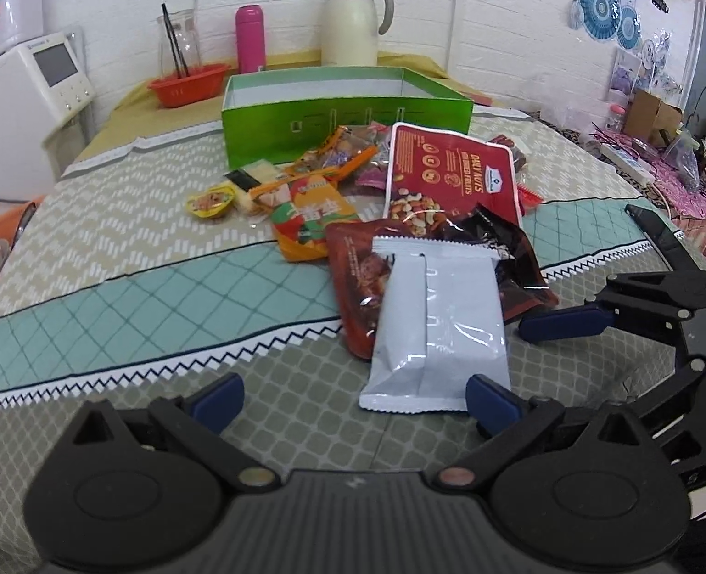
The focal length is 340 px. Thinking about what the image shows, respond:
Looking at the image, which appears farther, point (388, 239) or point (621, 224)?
point (621, 224)

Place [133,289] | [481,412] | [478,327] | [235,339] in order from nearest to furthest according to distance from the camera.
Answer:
1. [481,412]
2. [478,327]
3. [235,339]
4. [133,289]

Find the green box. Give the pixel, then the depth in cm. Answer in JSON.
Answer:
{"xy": [348, 117], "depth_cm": 32.3}

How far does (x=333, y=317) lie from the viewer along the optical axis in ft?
0.66

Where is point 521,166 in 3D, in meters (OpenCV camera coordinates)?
(0.188, -0.136, 0.333)

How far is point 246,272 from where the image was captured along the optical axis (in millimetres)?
225

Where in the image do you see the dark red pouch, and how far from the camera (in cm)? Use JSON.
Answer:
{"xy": [361, 283], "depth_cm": 19.9}

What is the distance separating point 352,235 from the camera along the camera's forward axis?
227 millimetres

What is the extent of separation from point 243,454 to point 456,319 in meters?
0.13

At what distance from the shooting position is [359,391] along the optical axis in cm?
16.4

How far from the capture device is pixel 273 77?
43.8 cm

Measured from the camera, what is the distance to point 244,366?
0.18 m

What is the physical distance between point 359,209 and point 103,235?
0.24 meters

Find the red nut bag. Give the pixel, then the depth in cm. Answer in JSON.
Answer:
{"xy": [453, 172], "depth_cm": 27.0}

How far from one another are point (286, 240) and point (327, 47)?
66.9 cm

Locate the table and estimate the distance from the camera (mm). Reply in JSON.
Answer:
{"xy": [118, 310], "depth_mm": 197}

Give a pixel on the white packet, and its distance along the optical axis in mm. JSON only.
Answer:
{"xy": [439, 324], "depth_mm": 166}

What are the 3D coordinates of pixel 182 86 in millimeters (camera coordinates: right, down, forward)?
(-332, -392, 520)

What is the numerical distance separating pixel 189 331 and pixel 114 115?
0.74 metres

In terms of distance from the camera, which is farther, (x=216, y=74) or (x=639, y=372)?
(x=216, y=74)

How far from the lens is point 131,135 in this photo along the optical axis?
1.474 feet

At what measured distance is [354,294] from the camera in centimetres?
19.6
